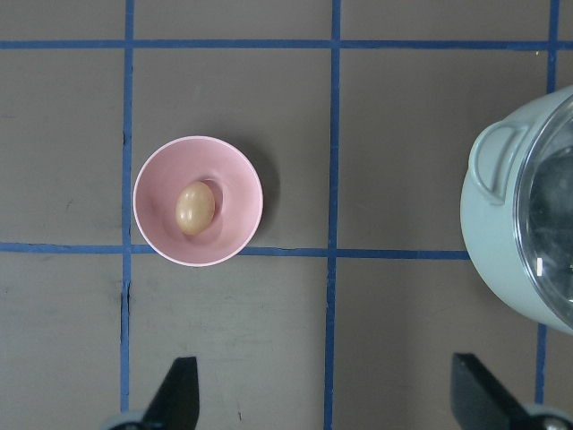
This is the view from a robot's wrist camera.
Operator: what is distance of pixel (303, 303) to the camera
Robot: 47.5 cm.
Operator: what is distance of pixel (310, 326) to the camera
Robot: 47.5 cm.
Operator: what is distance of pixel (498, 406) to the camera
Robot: 11.3 cm.
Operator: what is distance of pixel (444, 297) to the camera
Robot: 46.8 cm.
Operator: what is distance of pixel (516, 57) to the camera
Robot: 46.1 cm.
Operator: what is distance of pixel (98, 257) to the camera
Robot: 48.4 cm.
